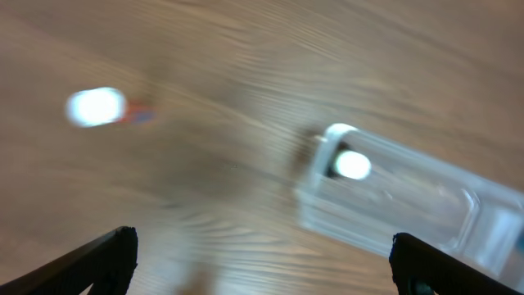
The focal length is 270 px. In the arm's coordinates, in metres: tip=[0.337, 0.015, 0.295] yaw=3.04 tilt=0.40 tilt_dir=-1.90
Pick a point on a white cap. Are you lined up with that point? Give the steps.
White cap: pixel (95, 107)
Where the gripper would land: (242, 157)
Gap right in the picture ~ -0.141 m
Gap up in the picture ~ 0.059 m
Picture right, in the arm's axes = (cos(yaw), sin(yaw)) = (cos(3.04), sin(3.04)) = (-0.995, 0.101)
Picture up, in the arm's axes = (-sin(yaw), cos(yaw)) = (-0.101, -0.995)
Move = gap right * picture right + gap up * picture up = -0.141 * (-0.995, 0.101) + 0.059 * (-0.101, -0.995) = (0.134, -0.073) m
Target = tip + move = (0.337, 0.015) + (0.134, -0.073) = (0.471, -0.058) m
Length of the move = sqrt(0.134**2 + (-0.073)**2) = 0.153 m
Lined up (within 0.02 m)? 0.153 >= 0.02, so no
